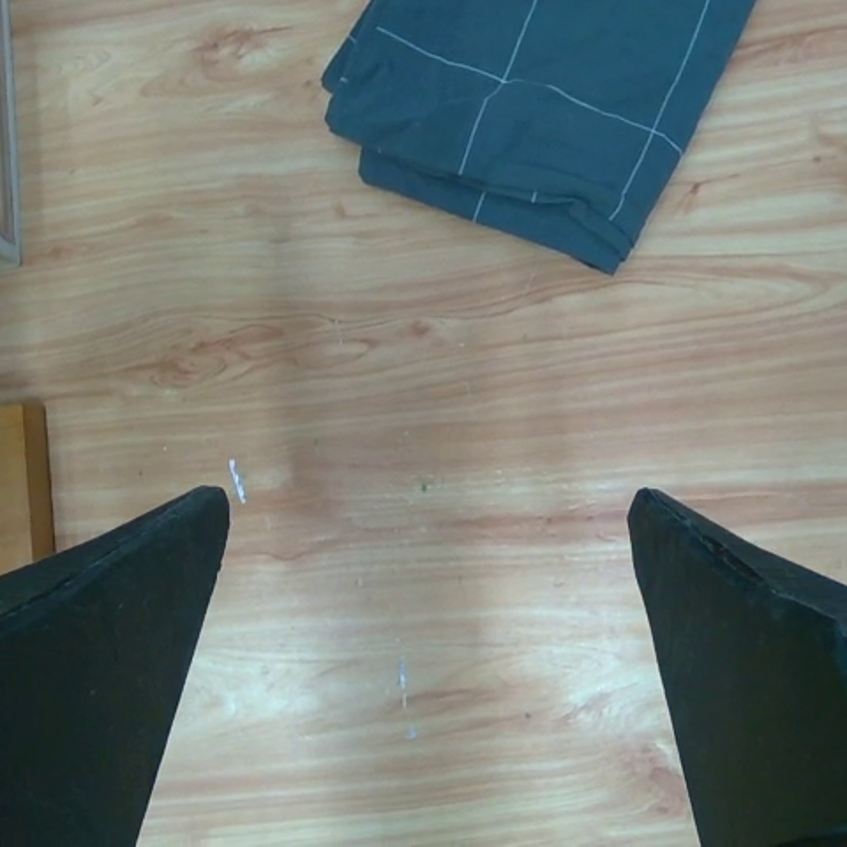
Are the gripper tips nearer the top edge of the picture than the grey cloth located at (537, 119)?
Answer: No.
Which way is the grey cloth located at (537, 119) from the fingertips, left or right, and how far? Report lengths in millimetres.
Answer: I'd say 49 millimetres to the right.
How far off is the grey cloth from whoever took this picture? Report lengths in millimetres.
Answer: 356 millimetres from the camera.
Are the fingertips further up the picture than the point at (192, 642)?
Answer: Yes.
